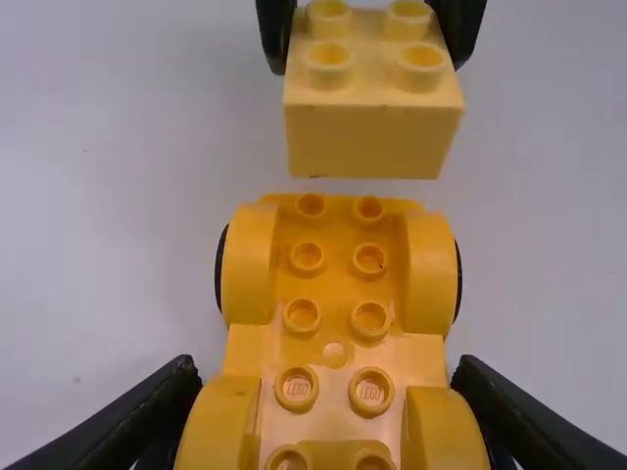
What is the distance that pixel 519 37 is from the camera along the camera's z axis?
0.660ft

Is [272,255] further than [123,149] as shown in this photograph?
No

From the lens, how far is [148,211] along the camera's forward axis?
0.135 meters

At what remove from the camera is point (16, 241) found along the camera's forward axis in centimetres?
12.8

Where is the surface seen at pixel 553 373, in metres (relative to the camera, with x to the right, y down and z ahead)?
(0.065, 0.038, 0.106)

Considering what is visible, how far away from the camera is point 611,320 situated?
11.5 cm

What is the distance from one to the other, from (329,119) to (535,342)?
0.298 feet

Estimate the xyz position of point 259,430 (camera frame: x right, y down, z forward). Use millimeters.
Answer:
(-13, 40, 79)

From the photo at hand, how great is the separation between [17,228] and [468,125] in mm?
177

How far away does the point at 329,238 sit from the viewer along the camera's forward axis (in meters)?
0.105

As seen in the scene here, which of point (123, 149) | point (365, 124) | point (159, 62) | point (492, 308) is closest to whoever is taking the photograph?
point (365, 124)

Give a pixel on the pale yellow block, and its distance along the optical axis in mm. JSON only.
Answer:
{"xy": [367, 142], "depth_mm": 73}

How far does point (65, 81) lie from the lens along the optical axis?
0.176 metres

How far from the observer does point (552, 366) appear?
0.352 ft

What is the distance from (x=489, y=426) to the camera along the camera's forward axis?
7.6cm

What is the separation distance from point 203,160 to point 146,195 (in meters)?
0.025

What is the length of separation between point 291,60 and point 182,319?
0.080m

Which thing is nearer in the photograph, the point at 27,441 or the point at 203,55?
the point at 27,441
